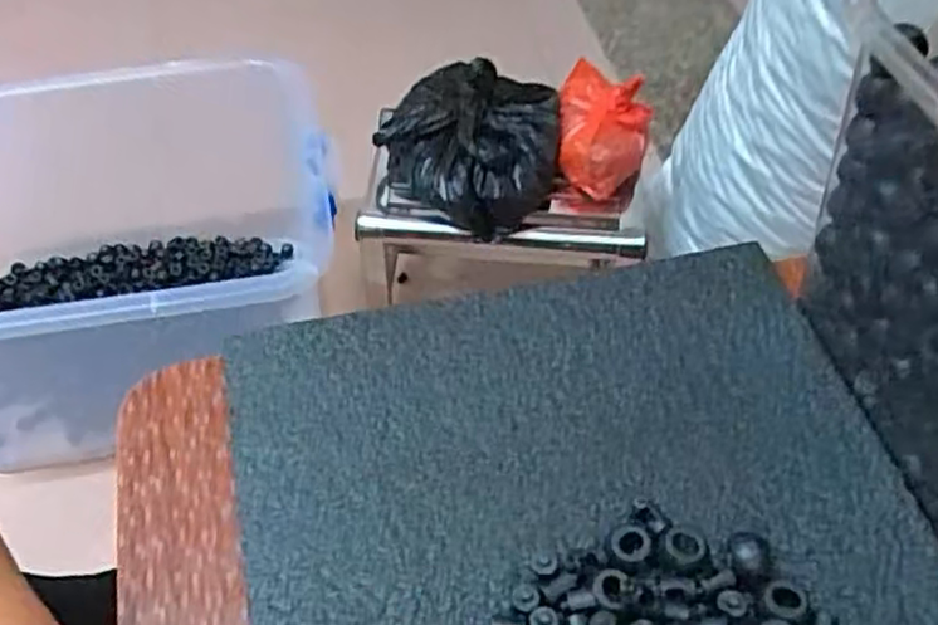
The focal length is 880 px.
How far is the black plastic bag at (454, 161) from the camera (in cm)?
89.2
